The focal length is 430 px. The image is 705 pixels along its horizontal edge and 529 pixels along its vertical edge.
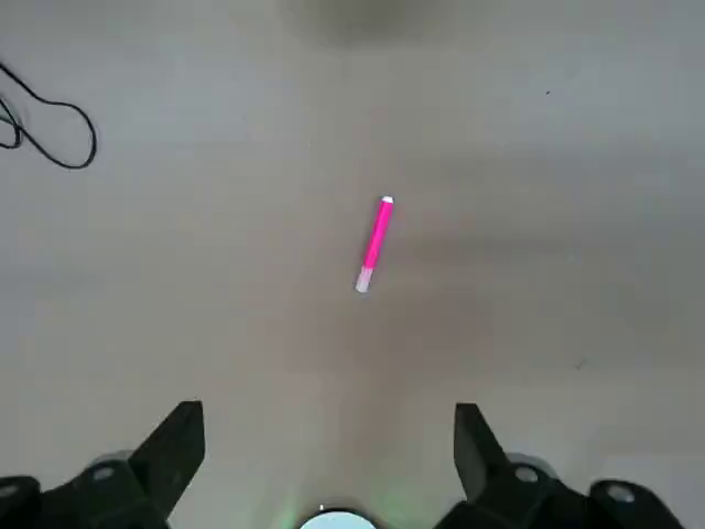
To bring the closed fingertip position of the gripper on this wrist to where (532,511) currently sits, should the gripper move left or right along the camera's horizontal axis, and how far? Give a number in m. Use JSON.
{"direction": "right", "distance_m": 0.044}

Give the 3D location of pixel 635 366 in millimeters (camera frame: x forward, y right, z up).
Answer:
(651, 431, -147)

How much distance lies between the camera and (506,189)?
0.559 meters

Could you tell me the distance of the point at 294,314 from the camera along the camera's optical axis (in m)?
0.599

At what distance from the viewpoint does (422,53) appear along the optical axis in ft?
1.661

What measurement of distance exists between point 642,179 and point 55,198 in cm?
76.4

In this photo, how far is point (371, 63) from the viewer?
0.507 meters

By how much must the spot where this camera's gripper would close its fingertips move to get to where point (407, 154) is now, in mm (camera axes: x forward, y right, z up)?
(385, 75, 197)

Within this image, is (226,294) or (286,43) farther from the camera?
(226,294)

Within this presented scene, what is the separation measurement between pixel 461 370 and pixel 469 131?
0.341 meters

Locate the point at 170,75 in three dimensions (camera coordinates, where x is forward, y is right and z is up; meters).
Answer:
(0.501, -0.218, 0.231)

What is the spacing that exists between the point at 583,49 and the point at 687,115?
0.549 feet

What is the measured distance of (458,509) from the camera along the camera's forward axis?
80 mm

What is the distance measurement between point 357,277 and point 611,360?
1.357 feet

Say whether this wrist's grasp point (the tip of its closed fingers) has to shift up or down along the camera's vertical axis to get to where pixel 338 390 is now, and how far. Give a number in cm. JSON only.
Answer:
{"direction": "down", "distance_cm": 12.9}

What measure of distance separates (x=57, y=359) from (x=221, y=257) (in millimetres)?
287

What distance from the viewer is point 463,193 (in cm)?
55.8

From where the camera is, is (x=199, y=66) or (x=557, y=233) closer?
(x=199, y=66)

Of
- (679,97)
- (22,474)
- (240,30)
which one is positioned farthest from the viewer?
(22,474)

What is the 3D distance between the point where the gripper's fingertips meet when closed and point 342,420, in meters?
0.530

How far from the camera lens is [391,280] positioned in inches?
23.19

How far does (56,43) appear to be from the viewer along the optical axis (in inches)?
19.12

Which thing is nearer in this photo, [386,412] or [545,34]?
[545,34]

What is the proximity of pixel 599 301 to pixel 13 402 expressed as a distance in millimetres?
867

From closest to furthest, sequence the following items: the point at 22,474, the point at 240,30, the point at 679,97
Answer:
the point at 240,30, the point at 679,97, the point at 22,474

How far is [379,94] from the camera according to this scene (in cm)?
51.8

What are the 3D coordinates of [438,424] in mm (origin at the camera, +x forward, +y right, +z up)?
(666, 132, -241)
